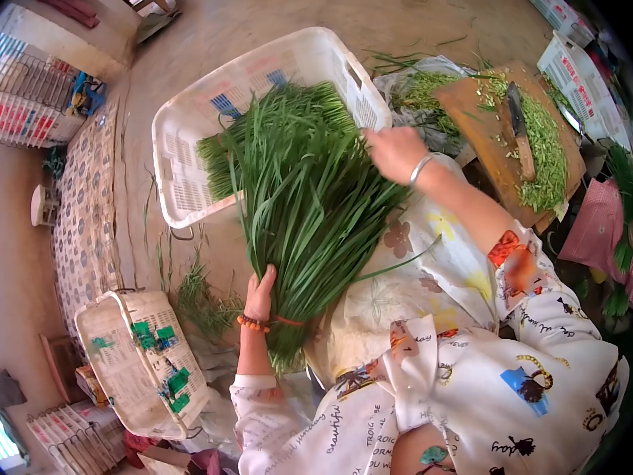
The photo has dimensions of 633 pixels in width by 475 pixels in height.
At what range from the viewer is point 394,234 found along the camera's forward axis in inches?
17.07

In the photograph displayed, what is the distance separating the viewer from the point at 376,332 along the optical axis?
0.320 metres

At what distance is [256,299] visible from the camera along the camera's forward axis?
372 mm

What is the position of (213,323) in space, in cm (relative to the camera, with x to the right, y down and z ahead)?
(-46.2, 39.0, 97.7)

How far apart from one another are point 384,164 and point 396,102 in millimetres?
738

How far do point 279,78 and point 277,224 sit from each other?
27.18 inches

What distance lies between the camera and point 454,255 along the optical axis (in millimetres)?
377

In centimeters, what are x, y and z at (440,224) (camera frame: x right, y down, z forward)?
(22.2, -2.3, 39.4)

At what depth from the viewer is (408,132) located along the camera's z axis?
0.320m

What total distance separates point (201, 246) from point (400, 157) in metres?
0.970

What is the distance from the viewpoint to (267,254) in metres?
0.381

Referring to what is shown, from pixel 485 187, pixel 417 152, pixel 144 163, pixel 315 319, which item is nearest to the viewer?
pixel 417 152

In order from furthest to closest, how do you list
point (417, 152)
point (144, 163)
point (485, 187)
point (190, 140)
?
point (144, 163)
point (190, 140)
point (485, 187)
point (417, 152)

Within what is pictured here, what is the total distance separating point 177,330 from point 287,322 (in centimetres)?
92.5

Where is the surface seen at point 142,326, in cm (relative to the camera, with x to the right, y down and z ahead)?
(-68.9, 35.7, 73.9)

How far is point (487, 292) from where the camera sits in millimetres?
324

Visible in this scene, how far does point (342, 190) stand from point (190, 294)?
958 millimetres

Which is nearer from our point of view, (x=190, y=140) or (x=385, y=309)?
(x=385, y=309)

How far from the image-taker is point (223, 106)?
790 mm

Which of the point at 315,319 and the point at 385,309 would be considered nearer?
the point at 385,309

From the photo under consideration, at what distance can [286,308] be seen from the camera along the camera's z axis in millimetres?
399

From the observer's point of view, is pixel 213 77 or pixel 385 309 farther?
pixel 213 77

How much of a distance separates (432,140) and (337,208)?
0.631 meters
